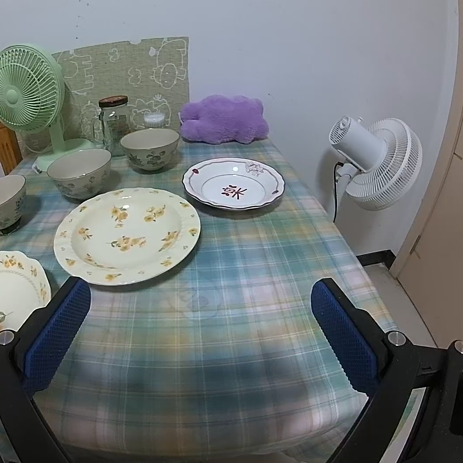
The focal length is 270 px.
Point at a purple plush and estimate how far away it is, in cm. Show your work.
Location: (218, 119)
Endpoints: (180, 119), (264, 119)
Size in pixels = 264 - 180 = 84 px
Physical size ~ 21.9 cm
Depth = focal length * physical size / size in pixels = 270 * 21.9 / 84 = 70.4 cm
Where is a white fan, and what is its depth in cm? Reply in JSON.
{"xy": [383, 153], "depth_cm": 60.7}
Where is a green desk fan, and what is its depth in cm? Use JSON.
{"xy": [25, 79], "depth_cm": 42.5}
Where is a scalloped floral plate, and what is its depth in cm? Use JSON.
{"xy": [127, 236], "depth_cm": 38.5}
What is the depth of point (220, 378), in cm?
21.6
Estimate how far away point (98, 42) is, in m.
0.59
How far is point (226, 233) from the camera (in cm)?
39.5
